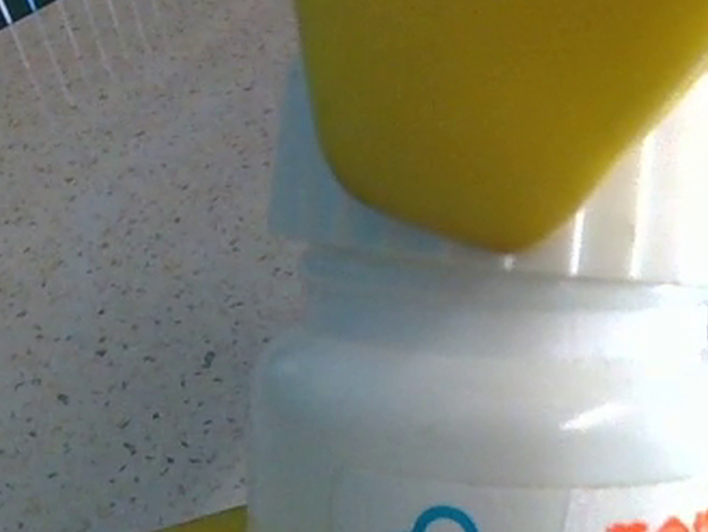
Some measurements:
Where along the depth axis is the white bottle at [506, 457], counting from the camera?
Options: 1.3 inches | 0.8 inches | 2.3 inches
2.3 inches
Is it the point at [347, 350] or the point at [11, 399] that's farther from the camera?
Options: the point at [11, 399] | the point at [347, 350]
the point at [11, 399]
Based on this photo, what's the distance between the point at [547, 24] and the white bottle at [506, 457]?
1.2 inches
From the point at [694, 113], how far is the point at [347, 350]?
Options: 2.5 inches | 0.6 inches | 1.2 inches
1.2 inches
